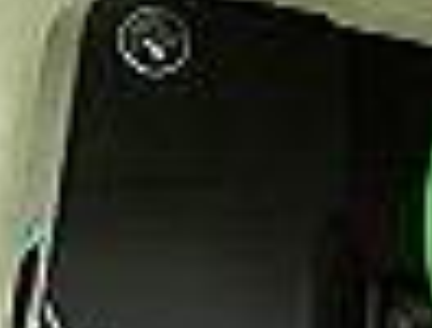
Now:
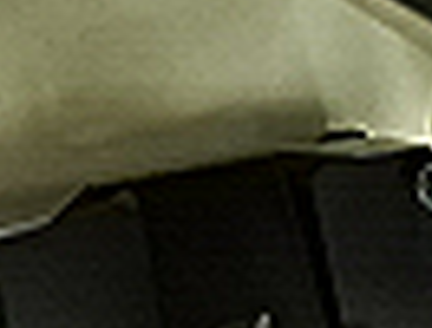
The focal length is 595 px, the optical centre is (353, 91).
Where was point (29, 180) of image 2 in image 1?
hidden
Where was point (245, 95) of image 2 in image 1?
[418, 29]
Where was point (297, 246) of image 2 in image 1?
out of view
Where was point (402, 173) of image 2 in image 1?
out of view
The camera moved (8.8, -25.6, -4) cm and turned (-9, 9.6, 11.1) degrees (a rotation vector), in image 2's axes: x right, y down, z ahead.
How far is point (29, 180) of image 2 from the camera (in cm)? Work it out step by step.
Match in image 1: hidden, so can't triangulate
Depth: about 78.4 cm
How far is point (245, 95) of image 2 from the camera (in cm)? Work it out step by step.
Match in image 1: (418, 29)
Lens distortion: small
Without the rotation = (418, 29) rotated by (9, -9.6, -11.1) degrees = (296, -69)
Disparity in y = -69 - 95 = -164 px
Pixels from centre = -69 - 91 = -160 px
Depth = (focal length * move down - pixels from centre * move ahead) / disparity = (595 * (-25.6) - (-160) * (-4)) / (-164) = (-15232 - 640) / (-164) = -15872 / (-164) = 96.8 cm
